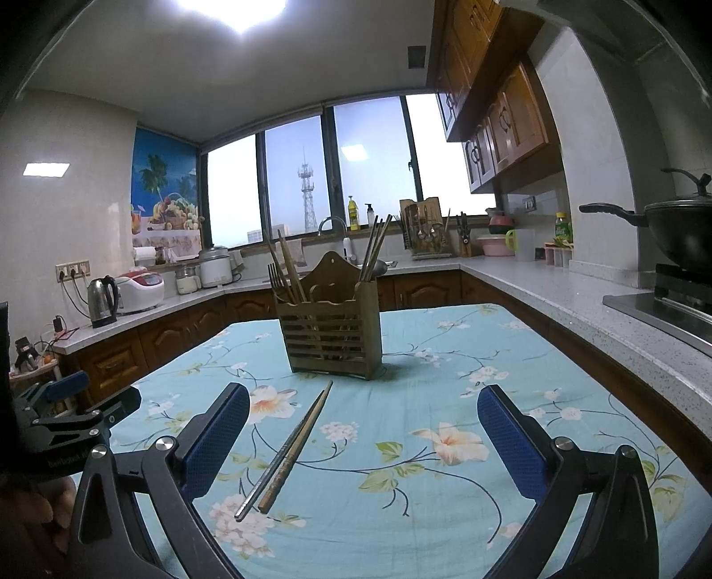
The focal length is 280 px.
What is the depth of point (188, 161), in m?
1.95
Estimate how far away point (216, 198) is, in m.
2.23
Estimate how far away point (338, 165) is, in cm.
204.5
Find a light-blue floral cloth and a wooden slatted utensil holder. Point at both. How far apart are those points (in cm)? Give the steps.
Light-blue floral cloth: pixel (445, 356), depth ≈ 41.6 cm
Wooden slatted utensil holder: pixel (332, 332), depth ≈ 39.0 cm
Gap across the image ≈ 18.0 cm
Depth gap = 41.6 − 39.0 = 2.6 cm
Distance = √(gap across the image² + depth gap²) = √(18.0² + 2.6²) = 18.2 cm
